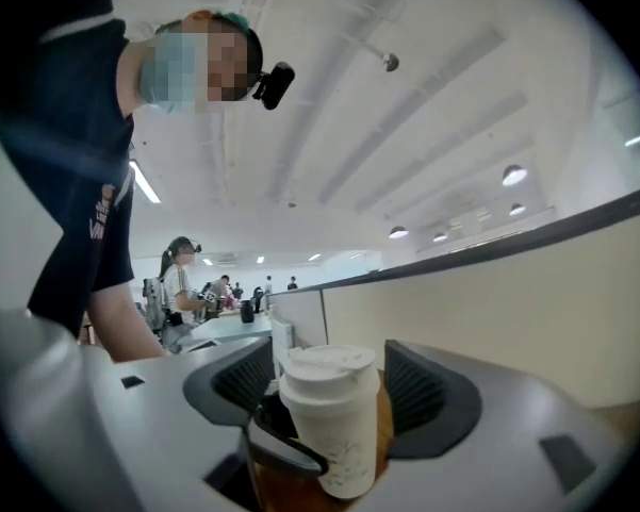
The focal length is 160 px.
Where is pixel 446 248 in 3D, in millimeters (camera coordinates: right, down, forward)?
(4457, -290, 4766)

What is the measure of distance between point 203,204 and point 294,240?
2671mm

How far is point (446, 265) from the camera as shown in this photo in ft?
0.846

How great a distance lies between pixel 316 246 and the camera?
15.059ft

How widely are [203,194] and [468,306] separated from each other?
15.392ft

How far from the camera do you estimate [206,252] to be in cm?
363.6

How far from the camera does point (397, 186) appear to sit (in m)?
4.024

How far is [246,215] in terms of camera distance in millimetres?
4061

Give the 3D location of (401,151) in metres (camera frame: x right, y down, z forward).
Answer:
(1.836, -2.387, 3.045)

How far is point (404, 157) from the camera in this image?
3199mm

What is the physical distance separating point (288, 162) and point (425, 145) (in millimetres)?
3097

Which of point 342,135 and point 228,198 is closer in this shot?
point 342,135

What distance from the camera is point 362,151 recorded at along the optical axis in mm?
3151

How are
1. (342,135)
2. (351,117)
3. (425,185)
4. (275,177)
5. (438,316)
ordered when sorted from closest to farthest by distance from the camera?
(438,316), (351,117), (342,135), (275,177), (425,185)

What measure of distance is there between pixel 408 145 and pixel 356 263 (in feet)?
13.104

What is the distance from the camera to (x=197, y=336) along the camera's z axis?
35.95 inches

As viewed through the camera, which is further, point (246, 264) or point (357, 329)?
point (246, 264)

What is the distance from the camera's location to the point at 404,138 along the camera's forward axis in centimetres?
269.5

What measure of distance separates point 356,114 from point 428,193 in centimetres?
340.1

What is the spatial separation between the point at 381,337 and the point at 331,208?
482.8 centimetres

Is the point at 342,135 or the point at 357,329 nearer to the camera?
the point at 357,329

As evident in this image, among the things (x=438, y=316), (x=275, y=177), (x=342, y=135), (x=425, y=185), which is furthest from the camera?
(x=425, y=185)

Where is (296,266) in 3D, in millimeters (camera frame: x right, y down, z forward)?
(-802, 363, 5452)
